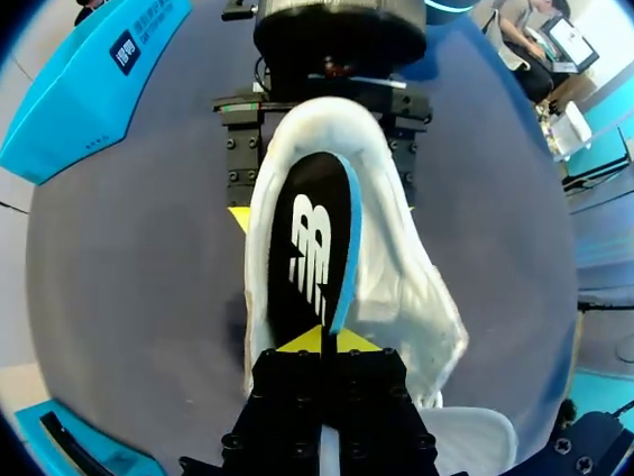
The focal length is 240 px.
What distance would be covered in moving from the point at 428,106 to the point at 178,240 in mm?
222

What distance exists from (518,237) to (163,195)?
390mm

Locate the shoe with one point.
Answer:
(404, 287)

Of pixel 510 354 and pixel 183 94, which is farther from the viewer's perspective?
pixel 183 94

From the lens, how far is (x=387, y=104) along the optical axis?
115 mm

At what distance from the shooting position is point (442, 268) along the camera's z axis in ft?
0.64

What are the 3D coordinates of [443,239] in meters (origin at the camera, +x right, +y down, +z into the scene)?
(0.118, 0.002, 0.199)

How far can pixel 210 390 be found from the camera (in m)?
0.17

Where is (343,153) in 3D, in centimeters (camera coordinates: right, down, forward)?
(1.2, -3.9, 10.5)

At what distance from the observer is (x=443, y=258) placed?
19.7cm

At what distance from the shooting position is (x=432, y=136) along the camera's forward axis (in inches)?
8.55

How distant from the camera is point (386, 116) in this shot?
124 millimetres

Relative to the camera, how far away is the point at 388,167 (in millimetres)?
106

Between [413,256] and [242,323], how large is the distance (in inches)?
5.72

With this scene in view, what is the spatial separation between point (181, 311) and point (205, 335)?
0.03 meters

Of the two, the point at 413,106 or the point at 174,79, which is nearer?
the point at 413,106

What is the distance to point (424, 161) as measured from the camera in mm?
212

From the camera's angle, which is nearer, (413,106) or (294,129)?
(294,129)
